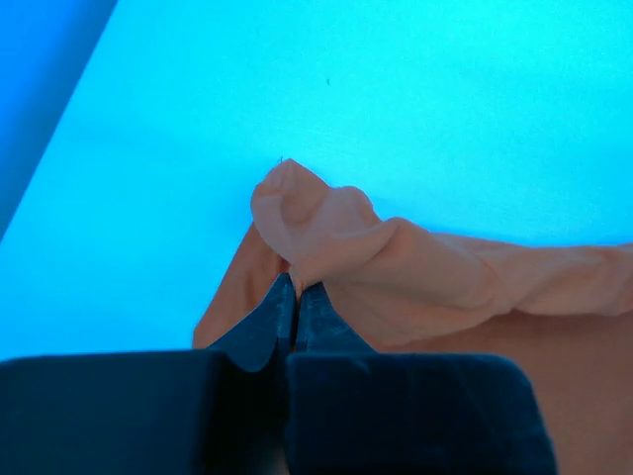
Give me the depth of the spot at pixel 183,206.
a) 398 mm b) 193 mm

a) 398 mm

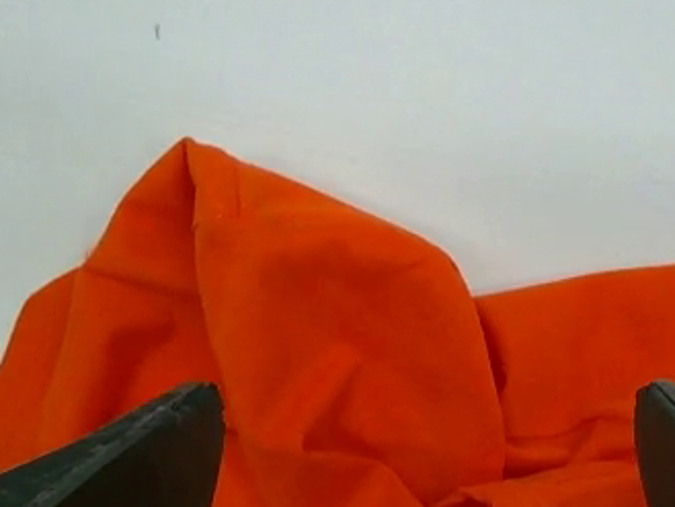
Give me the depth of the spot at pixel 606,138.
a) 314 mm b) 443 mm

a) 314 mm

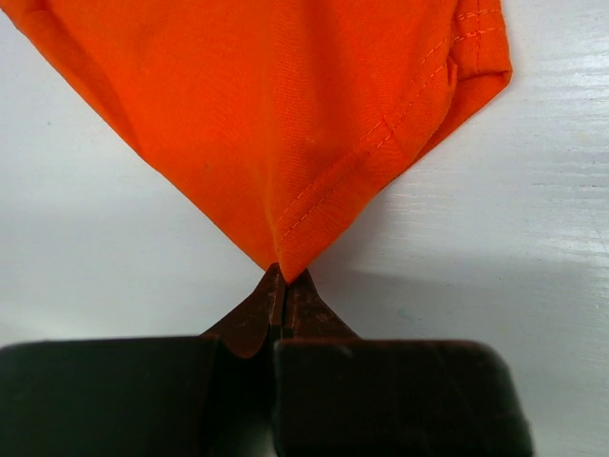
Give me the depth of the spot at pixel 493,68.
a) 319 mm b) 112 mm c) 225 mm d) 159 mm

b) 112 mm

